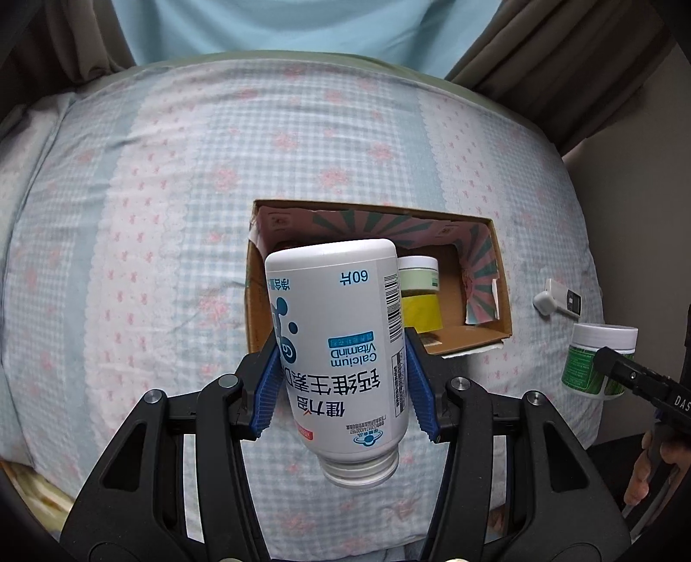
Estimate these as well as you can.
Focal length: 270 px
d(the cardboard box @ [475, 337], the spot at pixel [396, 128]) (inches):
16
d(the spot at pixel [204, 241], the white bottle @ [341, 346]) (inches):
13
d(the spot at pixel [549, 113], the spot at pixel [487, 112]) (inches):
17
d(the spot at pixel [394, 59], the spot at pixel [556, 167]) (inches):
26
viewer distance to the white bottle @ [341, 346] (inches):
3
